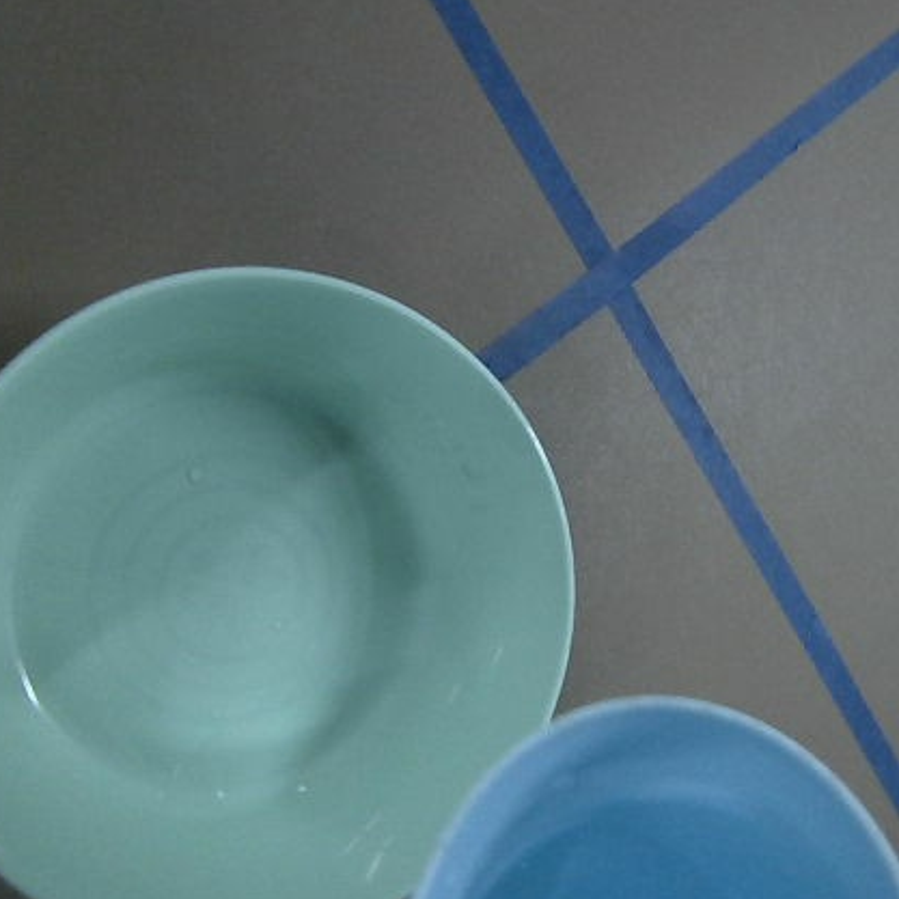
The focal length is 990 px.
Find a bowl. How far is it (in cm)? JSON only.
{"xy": [233, 581], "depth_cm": 21.3}
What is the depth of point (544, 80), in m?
0.258
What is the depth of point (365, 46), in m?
0.234
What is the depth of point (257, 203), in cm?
22.1
